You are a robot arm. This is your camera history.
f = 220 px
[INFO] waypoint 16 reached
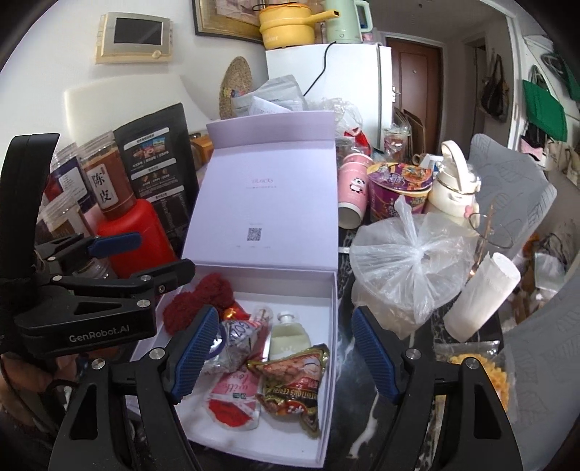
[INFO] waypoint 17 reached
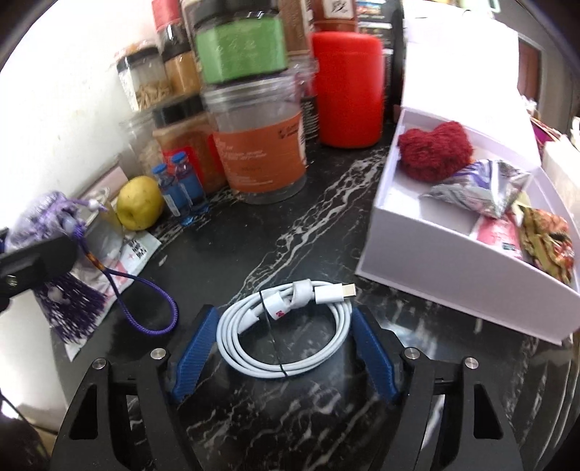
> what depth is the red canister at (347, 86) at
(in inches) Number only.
7.6
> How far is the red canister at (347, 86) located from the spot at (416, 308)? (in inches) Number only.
9.0
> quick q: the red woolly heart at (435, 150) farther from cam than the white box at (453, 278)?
yep
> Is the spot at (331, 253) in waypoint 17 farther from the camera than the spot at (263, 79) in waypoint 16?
nope
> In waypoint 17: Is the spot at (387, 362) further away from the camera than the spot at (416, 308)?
nope
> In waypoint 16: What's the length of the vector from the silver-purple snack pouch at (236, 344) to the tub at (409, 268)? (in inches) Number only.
7.7
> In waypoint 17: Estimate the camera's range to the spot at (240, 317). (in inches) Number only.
4.6
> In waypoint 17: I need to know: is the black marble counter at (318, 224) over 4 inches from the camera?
yep
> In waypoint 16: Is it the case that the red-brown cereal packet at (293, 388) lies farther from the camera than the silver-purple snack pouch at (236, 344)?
nope
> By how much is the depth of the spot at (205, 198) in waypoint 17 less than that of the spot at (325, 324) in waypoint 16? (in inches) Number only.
2.6
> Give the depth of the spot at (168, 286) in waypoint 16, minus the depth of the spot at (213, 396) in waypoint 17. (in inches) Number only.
1.0
